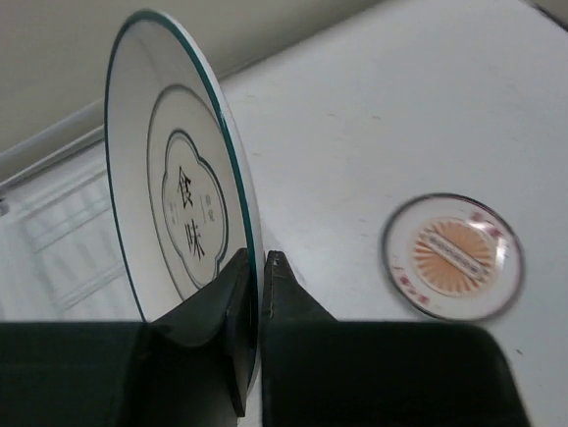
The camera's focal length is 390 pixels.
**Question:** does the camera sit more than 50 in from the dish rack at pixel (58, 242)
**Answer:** Nope.

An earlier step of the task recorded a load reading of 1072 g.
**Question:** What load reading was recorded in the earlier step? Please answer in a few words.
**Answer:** 1072 g

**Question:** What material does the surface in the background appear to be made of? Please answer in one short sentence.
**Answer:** The background surface appears to be made of a smooth, white, laminate-like material.

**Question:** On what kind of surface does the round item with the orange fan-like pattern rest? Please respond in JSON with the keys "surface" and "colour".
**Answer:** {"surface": "flat, smooth surface", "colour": "white"}

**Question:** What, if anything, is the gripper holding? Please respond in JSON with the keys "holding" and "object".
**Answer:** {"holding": true, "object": "white plate with a dark teal rim and Chinese characters"}

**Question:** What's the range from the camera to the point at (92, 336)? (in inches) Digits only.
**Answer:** 1.3

